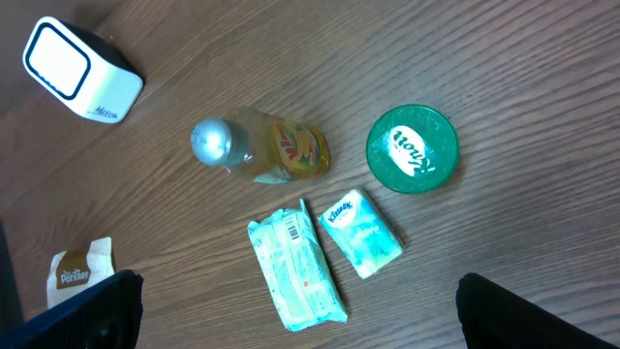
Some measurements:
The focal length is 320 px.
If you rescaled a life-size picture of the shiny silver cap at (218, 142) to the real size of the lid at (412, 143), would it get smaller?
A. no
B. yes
A

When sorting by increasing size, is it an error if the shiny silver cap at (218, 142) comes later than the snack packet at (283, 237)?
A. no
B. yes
B

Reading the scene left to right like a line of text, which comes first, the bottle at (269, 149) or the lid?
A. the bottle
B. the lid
A

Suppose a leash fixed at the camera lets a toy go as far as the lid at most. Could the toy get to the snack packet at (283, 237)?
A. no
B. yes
A

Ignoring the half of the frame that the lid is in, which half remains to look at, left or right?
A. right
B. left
B

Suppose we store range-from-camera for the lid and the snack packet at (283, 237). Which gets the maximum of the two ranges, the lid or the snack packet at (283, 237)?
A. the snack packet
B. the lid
A

